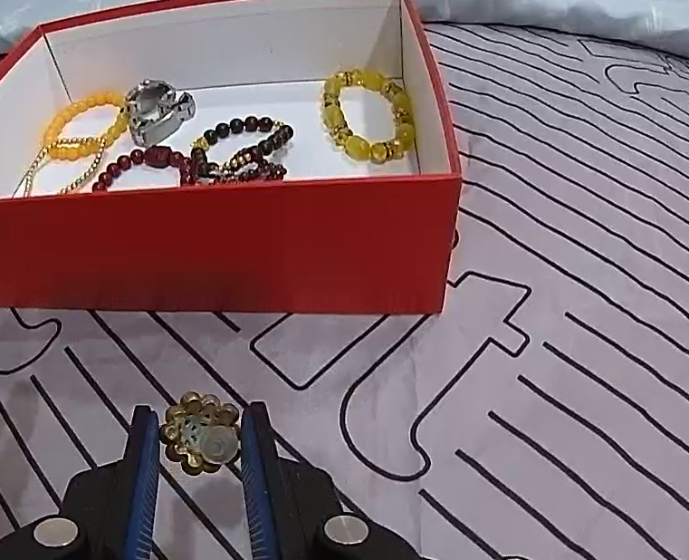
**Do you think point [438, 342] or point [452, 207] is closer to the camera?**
It's point [452, 207].

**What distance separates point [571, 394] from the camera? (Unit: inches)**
It's roughly 7.5 inches from the lens.

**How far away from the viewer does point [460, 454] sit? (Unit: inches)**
Estimated at 7.1 inches.

